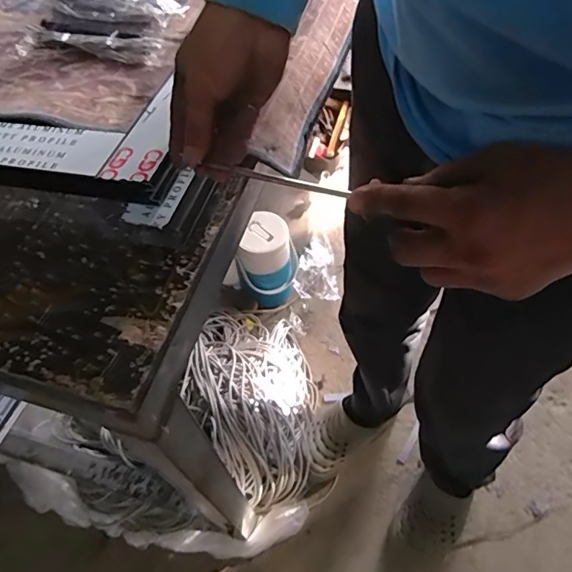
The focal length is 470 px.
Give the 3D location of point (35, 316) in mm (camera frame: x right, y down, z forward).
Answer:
(-212, 26, 397)

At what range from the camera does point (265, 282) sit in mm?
1185

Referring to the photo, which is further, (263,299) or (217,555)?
(263,299)

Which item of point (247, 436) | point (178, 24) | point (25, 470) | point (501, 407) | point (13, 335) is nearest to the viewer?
point (13, 335)

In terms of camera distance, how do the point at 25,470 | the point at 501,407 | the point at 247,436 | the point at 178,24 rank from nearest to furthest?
1. the point at 501,407
2. the point at 178,24
3. the point at 247,436
4. the point at 25,470

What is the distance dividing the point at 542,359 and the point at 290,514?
640mm

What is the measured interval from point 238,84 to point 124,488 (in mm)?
804

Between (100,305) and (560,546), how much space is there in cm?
97.4

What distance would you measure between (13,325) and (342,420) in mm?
779

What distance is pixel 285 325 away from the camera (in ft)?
3.81

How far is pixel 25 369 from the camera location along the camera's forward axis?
0.37 metres

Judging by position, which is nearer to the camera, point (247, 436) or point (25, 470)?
point (247, 436)

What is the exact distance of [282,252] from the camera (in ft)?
3.69

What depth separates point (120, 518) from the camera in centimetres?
98.4

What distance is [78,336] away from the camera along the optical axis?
385 mm

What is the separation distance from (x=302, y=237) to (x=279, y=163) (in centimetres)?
91.2

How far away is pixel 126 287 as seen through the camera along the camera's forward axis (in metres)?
0.41

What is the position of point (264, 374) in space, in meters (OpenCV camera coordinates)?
(-0.048, 0.195, 1.036)

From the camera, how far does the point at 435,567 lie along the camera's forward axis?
0.93 meters

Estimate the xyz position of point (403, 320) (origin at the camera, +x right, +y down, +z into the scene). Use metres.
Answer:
(0.187, 0.054, 0.745)

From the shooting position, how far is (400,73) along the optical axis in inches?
16.42

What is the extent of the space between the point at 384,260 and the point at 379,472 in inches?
22.39

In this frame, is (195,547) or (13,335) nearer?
(13,335)
